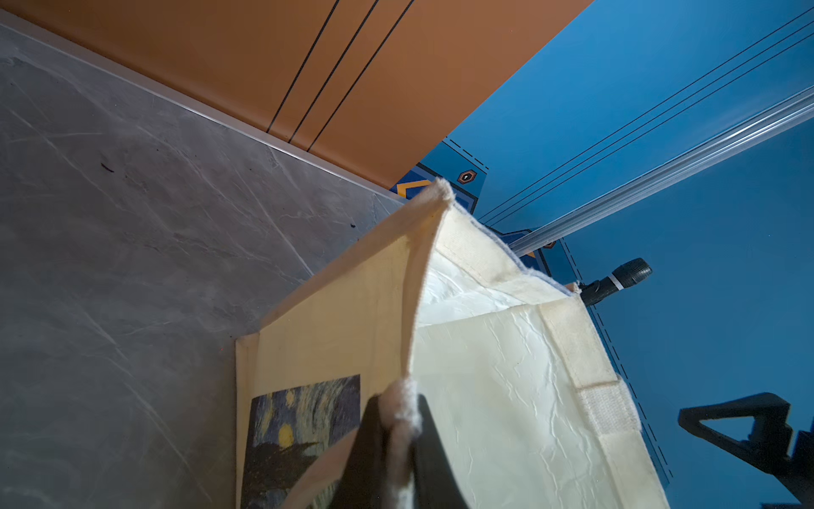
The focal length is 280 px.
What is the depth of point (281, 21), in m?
0.357
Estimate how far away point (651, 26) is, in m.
0.456
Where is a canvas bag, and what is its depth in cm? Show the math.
Pixel: (501, 311)
Edges: (236, 345), (601, 345)
Span in the image = 601 - 236 = 365 px
True span ≈ 34.3 cm
Distance from the camera = focal length * true span / span in the image = 280 * 34.3 / 365 = 26.3 cm
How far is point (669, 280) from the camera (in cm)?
76.9
